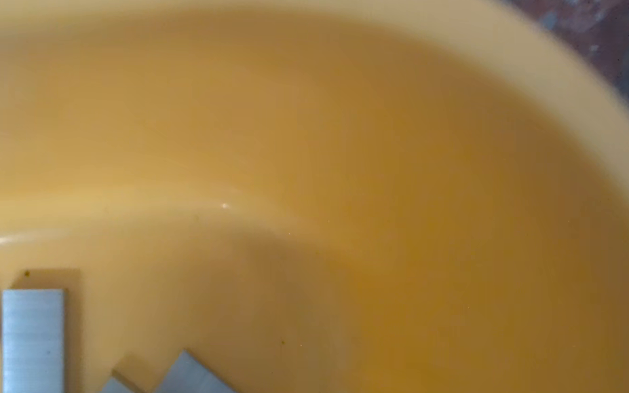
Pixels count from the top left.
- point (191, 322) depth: 95 millimeters
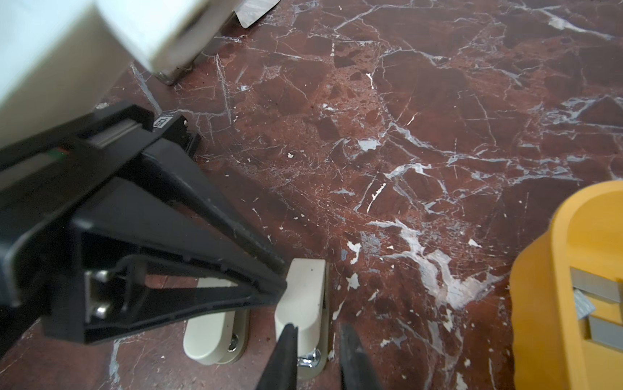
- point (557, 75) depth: 255 millimeters
